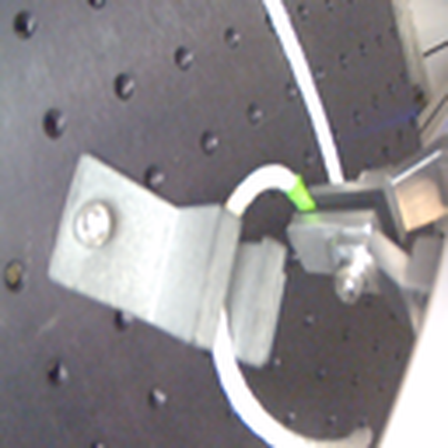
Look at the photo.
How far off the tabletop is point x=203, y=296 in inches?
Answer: 1.1 inches
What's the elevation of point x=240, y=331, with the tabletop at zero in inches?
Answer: 0.8 inches
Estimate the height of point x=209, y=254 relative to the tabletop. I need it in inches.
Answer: 1.1 inches
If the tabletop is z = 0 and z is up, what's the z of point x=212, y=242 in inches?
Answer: 1.1 inches
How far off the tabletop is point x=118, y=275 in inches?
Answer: 0.0 inches
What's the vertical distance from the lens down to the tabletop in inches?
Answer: 4.2 inches
